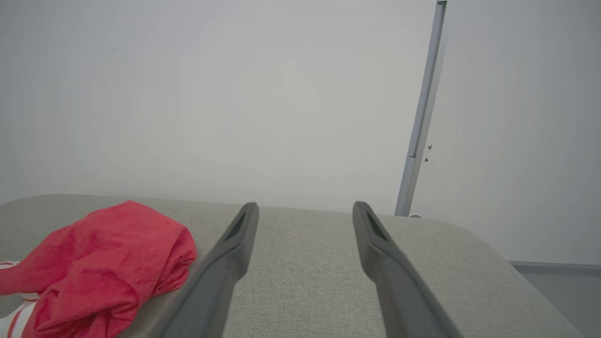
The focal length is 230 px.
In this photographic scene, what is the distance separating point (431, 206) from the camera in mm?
757

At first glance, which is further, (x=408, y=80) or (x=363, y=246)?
(x=408, y=80)

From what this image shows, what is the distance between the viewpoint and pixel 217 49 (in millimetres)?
569

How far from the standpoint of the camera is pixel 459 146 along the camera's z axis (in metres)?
0.683

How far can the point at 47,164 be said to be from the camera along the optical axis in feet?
2.260

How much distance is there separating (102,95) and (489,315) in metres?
0.918

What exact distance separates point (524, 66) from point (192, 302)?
89.6 cm

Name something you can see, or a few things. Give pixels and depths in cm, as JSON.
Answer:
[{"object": "post", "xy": [422, 113], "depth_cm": 61.8}, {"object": "garment", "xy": [108, 262], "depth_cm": 22.2}]

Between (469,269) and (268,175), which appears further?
(268,175)

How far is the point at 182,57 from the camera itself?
0.577 m

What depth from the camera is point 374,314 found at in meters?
0.266

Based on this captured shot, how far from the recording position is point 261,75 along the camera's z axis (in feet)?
1.916

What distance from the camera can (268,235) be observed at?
15.75 inches

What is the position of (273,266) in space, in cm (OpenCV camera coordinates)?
(-3.6, 14.0, 32.9)

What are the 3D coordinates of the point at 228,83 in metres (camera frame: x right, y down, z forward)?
(-0.182, -0.216, 0.593)

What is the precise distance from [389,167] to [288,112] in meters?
0.317

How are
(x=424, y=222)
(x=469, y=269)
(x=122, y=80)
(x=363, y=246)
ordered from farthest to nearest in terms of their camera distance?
(x=122, y=80), (x=424, y=222), (x=469, y=269), (x=363, y=246)
